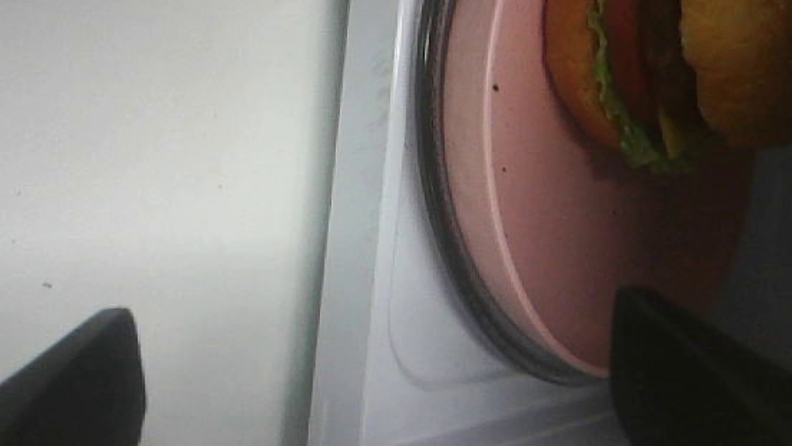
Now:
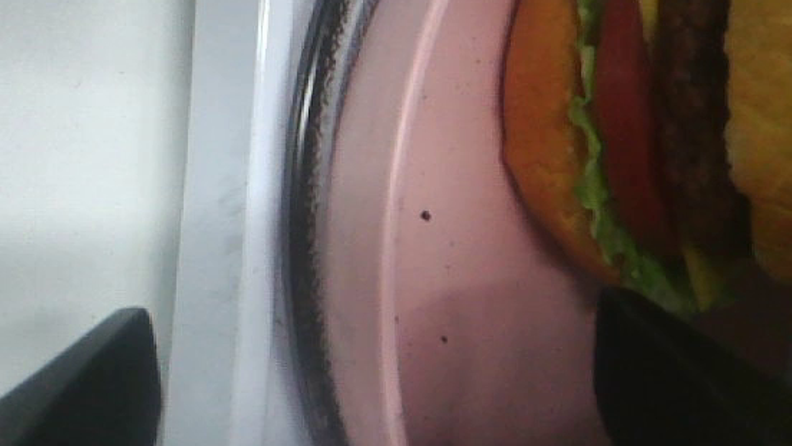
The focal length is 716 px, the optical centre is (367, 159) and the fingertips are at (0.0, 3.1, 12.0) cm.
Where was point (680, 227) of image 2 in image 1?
[656, 99]
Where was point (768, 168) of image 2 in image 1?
[704, 46]
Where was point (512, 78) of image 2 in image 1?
[552, 4]
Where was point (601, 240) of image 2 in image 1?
[606, 104]
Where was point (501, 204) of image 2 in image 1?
[540, 89]
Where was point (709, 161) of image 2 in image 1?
[671, 47]
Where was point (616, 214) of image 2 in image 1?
[616, 91]
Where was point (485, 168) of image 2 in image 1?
[532, 65]
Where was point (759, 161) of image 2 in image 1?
[699, 42]
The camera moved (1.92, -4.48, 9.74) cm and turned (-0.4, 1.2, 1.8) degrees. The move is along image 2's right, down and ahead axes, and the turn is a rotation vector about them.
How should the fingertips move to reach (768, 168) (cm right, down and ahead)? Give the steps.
In image 1: (704, 46)
Lens distortion: small
Corrected for the turn = (704, 46) rotated by (0.4, -1.2, -1.8) degrees = (682, 32)
Disparity in y = 32 − 168 = -136 px
Pixels from centre = 32 − 159 = -127 px
Depth = (focal length × move down − pixels from centre × move ahead) ÷ disparity = (716 × (-4.48) − (-127) × 9.74) ÷ (-136) = (-3207.68 − (-1236.98)) ÷ (-136) = -1970.7 ÷ (-136) = 14.5 cm
Right of the camera = (x − centre x) × depth ÷ focal length = (768 − 367) × 14.5 ÷ 716 = 8.1 cm
Down from the camera = (y − centre y) × depth ÷ focal length = (168 − 159) × 14.5 ÷ 716 = 0.2 cm
From the fingertips = (right, down, depth) − fingertips = (8.1, 0.2, 14.5) − (0.0, 3.1, 12.0) = (8.1, -2.9, 2.5) cm
Between the fingers? no
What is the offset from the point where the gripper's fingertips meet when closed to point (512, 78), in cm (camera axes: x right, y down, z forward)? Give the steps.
In image 1: (552, 4)
Lens distortion: small
Corrected for the turn = (552, 4) rotated by (0.4, -1.2, -1.8) degrees = (531, -6)
Disparity in y = -6 − 78 = -84 px
Pixels from centre = -6 − 159 = -165 px
Depth = (focal length × move down − pixels from centre × move ahead) ÷ disparity = (716 × (-4.48) − (-165) × 9.74) ÷ (-84) = (-3207.68 − (-1607.1)) ÷ (-84) = -1600.58 ÷ (-84) = 19.1 cm
Right of the camera = (x − centre x) × depth ÷ focal length = (512 − 367) × 19.1 ÷ 716 = 3.9 cm
Down from the camera = (y − centre y) × depth ÷ focal length = (78 − 159) × 19.1 ÷ 716 = -2.2 cm
From the fingertips = (right, down, depth) − fingertips = (3.9, -2.2, 19.1) − (0.0, 3.1, 12.0) = (3.9, -5.3, 7.1) cm
Between the fingers? no
